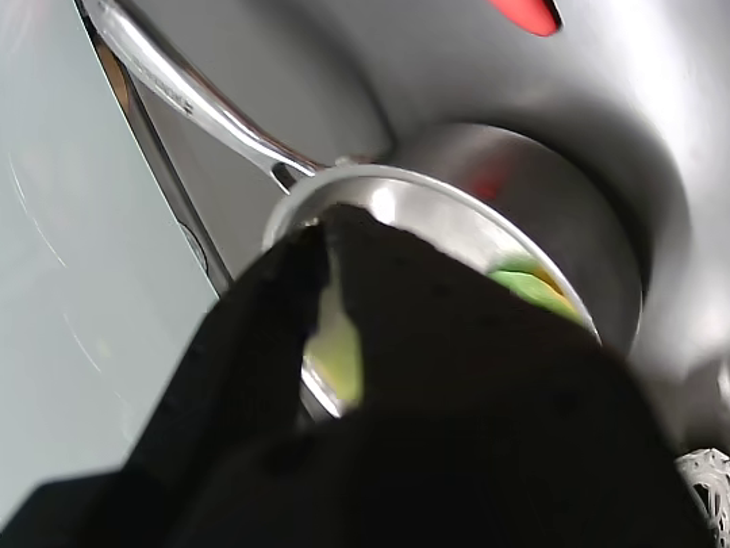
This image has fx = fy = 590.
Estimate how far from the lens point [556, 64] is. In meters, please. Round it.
roughly 0.27m
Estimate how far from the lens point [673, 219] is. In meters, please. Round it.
roughly 0.28m
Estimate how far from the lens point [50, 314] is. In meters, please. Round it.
roughly 0.48m
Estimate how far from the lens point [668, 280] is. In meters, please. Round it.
roughly 0.30m
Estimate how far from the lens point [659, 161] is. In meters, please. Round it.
roughly 0.26m
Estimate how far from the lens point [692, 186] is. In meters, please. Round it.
roughly 0.26m
